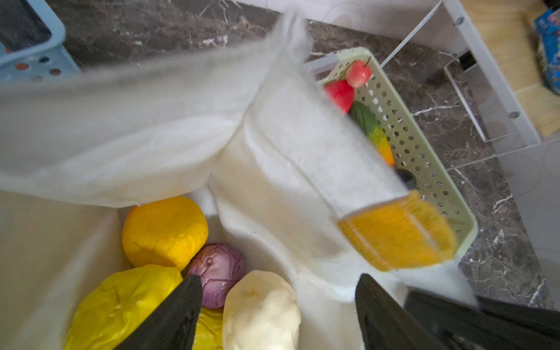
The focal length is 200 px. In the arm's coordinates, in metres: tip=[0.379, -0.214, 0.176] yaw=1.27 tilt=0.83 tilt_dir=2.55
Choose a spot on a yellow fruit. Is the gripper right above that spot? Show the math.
Yellow fruit: pixel (166, 226)
Where the gripper would land: (242, 267)
Offset right in the image ≈ -0.069 m
Offset up in the image ≈ 0.033 m
Image right, in the arm's axes = (cos(yaw), sin(yaw)) = (cos(1.27), sin(1.27)) = (0.296, 0.955)
Image up, in the arm's axes = (-sin(yaw), cos(yaw)) = (-0.955, 0.296)
Move = offset right × image right + offset up × image up = -0.069 × (0.296, 0.955) + 0.033 × (-0.955, 0.296) = (-0.052, -0.056) m
Goal = tip + move = (0.379, -0.214) + (-0.052, -0.056) = (0.327, -0.270) m
Distance to move = √((-0.052)² + (-0.056)²) = 0.076 m
Lined up (within 0.02 m)? 0.076 ≥ 0.02, so no
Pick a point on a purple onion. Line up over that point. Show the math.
Purple onion: pixel (218, 263)
Where the gripper would land: (242, 267)
Offset right in the image ≈ -0.023 m
Offset up in the image ≈ 0.004 m
Image right, in the arm's axes = (cos(yaw), sin(yaw)) = (cos(1.27), sin(1.27)) = (0.296, 0.955)
Image up, in the arm's axes = (-sin(yaw), cos(yaw)) = (-0.955, 0.296)
Move = offset right × image right + offset up × image up = -0.023 × (0.296, 0.955) + 0.004 × (-0.955, 0.296) = (-0.011, -0.021) m
Goal = tip + move = (0.379, -0.214) + (-0.011, -0.021) = (0.368, -0.235) m
Distance to move = √((-0.011)² + (-0.021)²) = 0.024 m
Lined up to begin with (within 0.02 m)? 0.024 ≥ 0.02, so no
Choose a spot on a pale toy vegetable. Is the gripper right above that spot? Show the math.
Pale toy vegetable: pixel (261, 310)
Where the gripper would land: (242, 267)
Offset right in the image ≈ 0.007 m
Offset up in the image ≈ -0.024 m
Image right, in the arm's axes = (cos(yaw), sin(yaw)) = (cos(1.27), sin(1.27)) = (0.296, 0.955)
Image up, in the arm's axes = (-sin(yaw), cos(yaw)) = (-0.955, 0.296)
Move = offset right × image right + offset up × image up = 0.007 × (0.296, 0.955) + (-0.024) × (-0.955, 0.296) = (0.025, 0.000) m
Goal = tip + move = (0.379, -0.214) + (0.025, 0.000) = (0.404, -0.214) m
Distance to move = √(0.025² + 0.000²) = 0.025 m
Lined up (within 0.02 m)? 0.025 ≥ 0.02, so no
